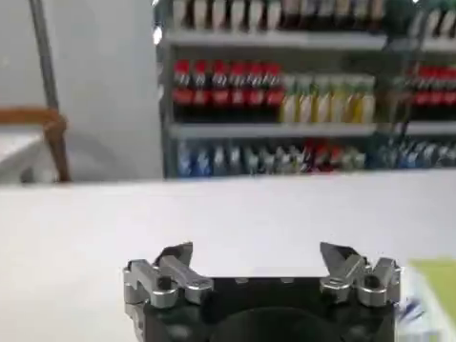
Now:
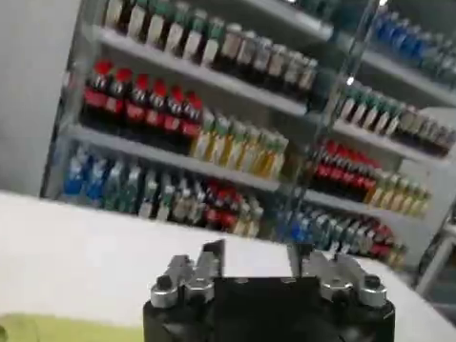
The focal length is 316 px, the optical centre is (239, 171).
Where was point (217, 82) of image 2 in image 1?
[289, 42]
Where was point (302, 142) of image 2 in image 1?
[390, 75]
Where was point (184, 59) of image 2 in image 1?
[251, 32]
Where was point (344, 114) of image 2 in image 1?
[431, 30]
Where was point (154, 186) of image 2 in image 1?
[254, 161]
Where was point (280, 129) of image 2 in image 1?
[363, 68]
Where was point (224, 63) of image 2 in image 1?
[290, 21]
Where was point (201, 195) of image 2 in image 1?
[300, 158]
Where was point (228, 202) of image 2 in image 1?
[327, 158]
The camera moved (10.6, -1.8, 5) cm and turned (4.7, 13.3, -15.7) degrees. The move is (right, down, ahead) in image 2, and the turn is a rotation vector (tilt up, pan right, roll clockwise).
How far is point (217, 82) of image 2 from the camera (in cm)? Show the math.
In image 1: (289, 42)
Lens distortion: small
Without the rotation = (289, 42) rotated by (-4.7, -13.3, 15.7) degrees = (244, 81)
Shift in x = 244 − 217 = 27 px
Pixels from centre = 244 − 239 = 5 px
Depth = (focal length × move right − pixels from centre × move ahead) ÷ shift = (316 × 10.6 − 5 × 5) ÷ 27 = (3349.6 − 25) ÷ 27 = 3324.6 ÷ 27 = 123.1 cm
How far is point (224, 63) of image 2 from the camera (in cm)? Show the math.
In image 1: (290, 21)
Lens distortion: small
Without the rotation = (290, 21) rotated by (-4.7, -13.3, 15.7) degrees = (250, 63)
Shift in x = 250 − 224 = 26 px
Pixels from centre = 250 − 239 = 11 px
Depth = (focal length × move right − pixels from centre × move ahead) ÷ shift = (316 × 10.6 − 11 × 5) ÷ 26 = (3349.6 − 55) ÷ 26 = 3294.6 ÷ 26 = 126.7 cm
